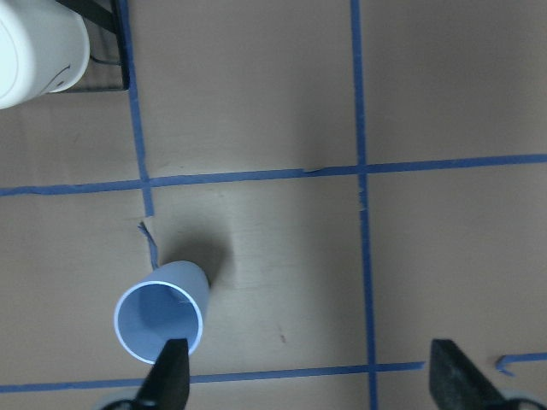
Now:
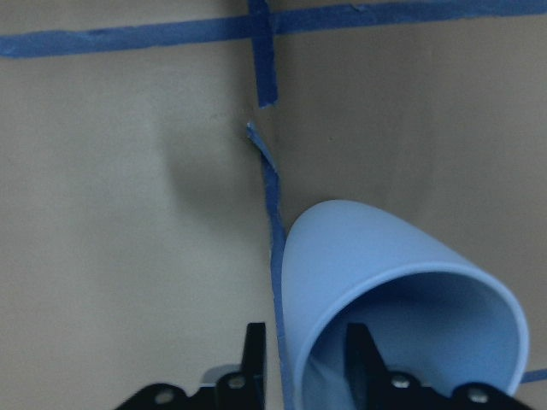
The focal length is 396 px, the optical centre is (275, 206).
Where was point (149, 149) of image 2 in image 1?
[97, 233]
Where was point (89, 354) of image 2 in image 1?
[64, 331]
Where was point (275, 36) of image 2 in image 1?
[152, 187]
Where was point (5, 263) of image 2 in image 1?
[31, 282]
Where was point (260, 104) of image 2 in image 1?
[146, 216]
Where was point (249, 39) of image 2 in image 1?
[141, 189]
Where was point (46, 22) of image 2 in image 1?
[58, 182]
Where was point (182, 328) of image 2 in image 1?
[110, 321]
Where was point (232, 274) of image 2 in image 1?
hidden
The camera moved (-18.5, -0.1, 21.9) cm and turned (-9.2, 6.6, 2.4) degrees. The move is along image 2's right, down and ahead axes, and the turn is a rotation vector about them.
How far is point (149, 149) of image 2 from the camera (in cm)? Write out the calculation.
Match in image 1: (97, 233)
Lens distortion: small
With the camera's turn undone = (97, 233) rotated by (9.2, -6.6, -2.4) degrees = (39, 178)
Parallax in x = 39 − 149 = -110 px
Pixels from centre = 39 − 275 = -236 px
Depth = (focal length × move right − pixels from centre × move ahead) / parallax = (396 × (-18.5) − (-236) × 21.9) / (-110) = (-7326 − (-5168.4)) / (-110) = -2157.6 / (-110) = 19.6 cm
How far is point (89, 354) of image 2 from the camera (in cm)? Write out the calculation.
Match in image 1: (64, 331)
Lens distortion: small
With the camera's turn undone = (64, 331) rotated by (9.2, -6.6, -2.4) degrees = (16, 280)
Parallax in y = 280 − 354 = -74 px
Pixels from centre = 280 − 206 = 74 px
Depth = (focal length × move down − pixels from centre × move ahead) / parallax = (396 × (-0.1) − 74 × 21.9) / (-74) = (-39.6 − 1620.6) / (-74) = -1660.2 / (-74) = 22.4 cm
